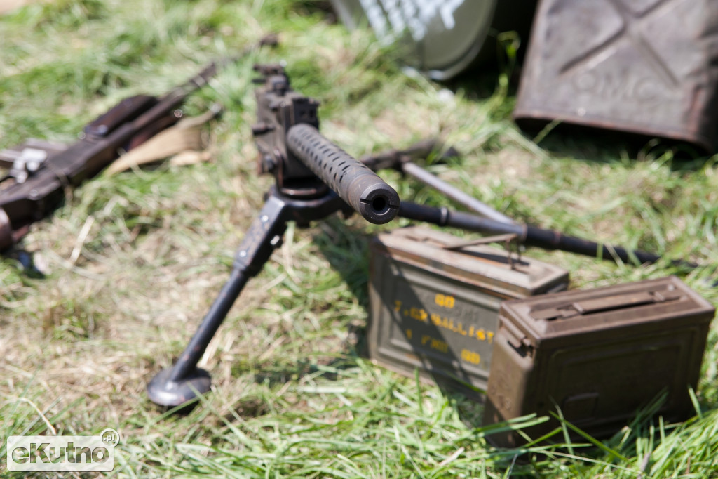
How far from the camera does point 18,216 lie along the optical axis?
3170 mm

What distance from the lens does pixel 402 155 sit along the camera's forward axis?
3.27 meters

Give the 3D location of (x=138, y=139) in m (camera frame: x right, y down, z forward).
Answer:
(-1.37, -0.62, 3.77)

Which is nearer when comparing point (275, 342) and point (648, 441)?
point (648, 441)

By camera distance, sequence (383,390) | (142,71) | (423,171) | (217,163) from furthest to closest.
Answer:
1. (142,71)
2. (217,163)
3. (423,171)
4. (383,390)

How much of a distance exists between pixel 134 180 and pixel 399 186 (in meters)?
1.53

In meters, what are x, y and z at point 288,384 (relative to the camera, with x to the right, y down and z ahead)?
(-0.29, 0.60, 2.50)

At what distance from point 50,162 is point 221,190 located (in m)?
0.96

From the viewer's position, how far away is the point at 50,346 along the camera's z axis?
261 cm

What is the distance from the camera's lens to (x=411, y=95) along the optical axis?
431cm

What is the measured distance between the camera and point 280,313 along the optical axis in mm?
2799

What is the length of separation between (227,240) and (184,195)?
47 cm

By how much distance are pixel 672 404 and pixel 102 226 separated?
9.26 ft

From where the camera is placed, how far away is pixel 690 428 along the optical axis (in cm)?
213

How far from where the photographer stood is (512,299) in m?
2.19

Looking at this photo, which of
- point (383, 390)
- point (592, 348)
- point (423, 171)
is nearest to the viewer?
point (592, 348)

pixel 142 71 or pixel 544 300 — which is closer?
pixel 544 300

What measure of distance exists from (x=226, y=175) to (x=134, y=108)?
85 cm

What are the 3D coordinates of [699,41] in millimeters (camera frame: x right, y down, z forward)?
(1860, -1078, 3312)

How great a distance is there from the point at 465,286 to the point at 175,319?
1.36 metres

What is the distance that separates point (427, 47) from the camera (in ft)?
14.0

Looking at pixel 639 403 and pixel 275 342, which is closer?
pixel 639 403

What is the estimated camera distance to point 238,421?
7.67 feet
